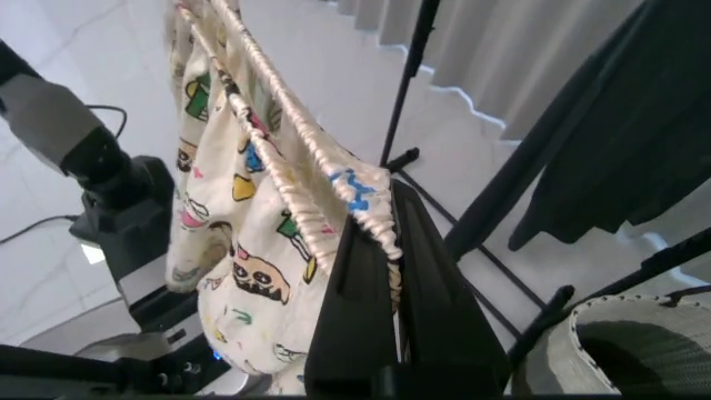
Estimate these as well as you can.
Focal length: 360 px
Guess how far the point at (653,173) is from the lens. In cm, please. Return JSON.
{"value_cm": 68.4}
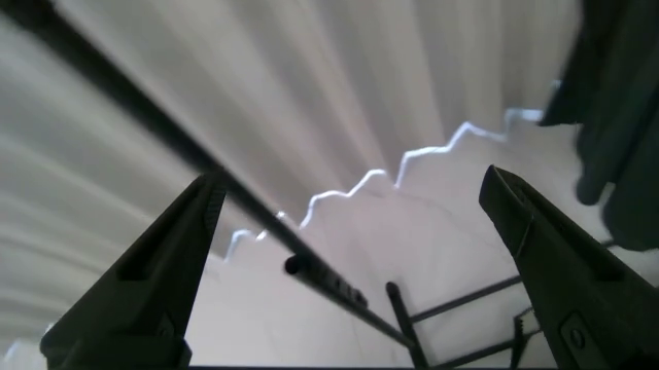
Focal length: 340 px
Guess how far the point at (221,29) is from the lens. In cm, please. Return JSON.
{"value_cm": 77.6}
